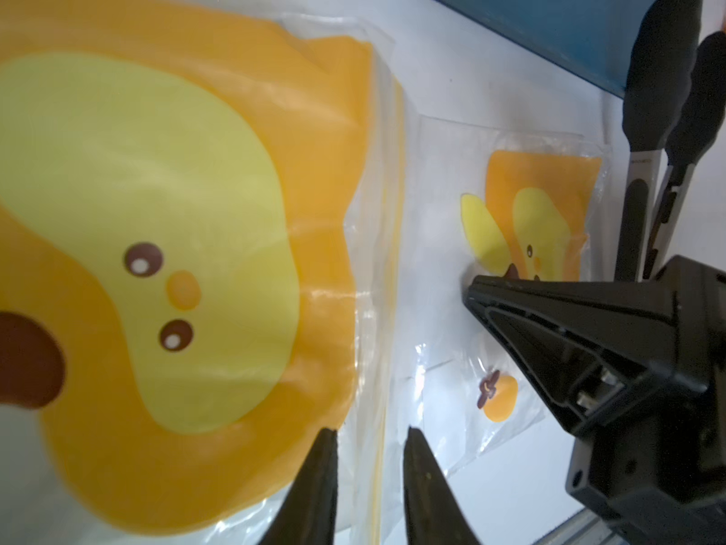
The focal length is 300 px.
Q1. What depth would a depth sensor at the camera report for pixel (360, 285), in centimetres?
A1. 13.0

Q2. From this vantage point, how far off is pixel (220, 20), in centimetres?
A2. 9.3

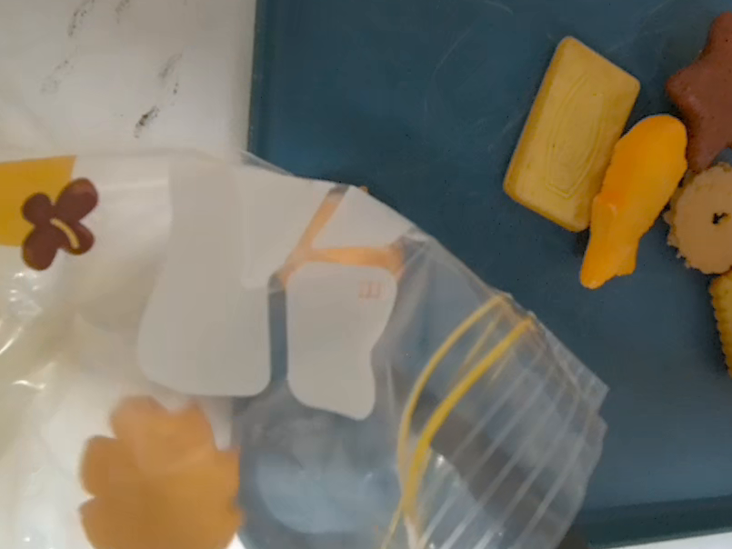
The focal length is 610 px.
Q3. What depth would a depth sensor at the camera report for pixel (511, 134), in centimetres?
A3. 20.7

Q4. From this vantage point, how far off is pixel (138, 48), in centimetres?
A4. 17.8

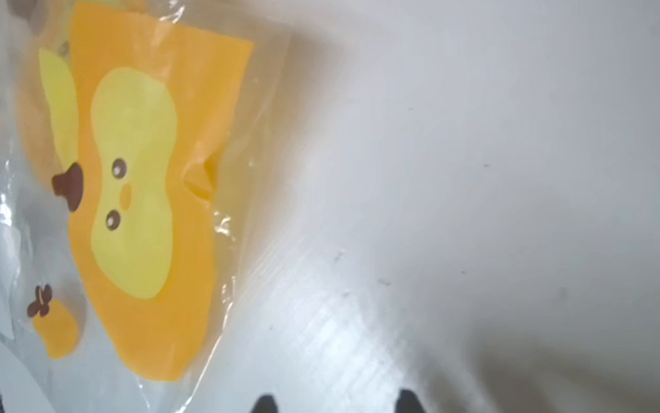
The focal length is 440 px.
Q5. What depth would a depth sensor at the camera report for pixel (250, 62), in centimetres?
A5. 14.0

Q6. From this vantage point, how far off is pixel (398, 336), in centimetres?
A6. 13.1

